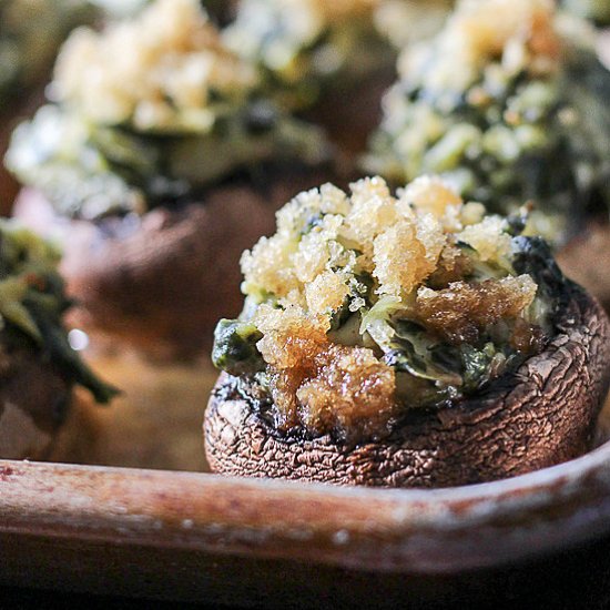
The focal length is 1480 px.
The camera is separated from the brown mushroom cap at [163, 262] by 226 millimetres.
The distance between the lens and the spinach filling at [425, 344] is 160 millimetres.
Checking the chopped spinach at [237, 347] against pixel [109, 427], the one with less depth is the chopped spinach at [237, 347].
